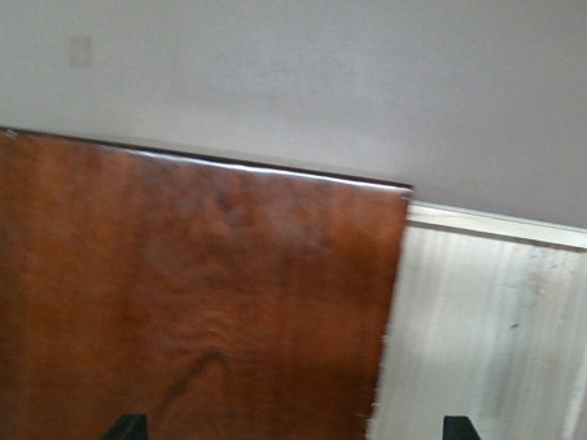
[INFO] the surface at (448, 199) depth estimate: 47.8 centimetres.
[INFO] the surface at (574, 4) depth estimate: 44.4 centimetres.
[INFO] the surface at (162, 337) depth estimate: 30.4 centimetres.
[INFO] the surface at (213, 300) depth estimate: 29.7 centimetres.
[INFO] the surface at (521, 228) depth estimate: 31.3 centimetres.
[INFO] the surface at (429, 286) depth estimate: 36.8 centimetres.
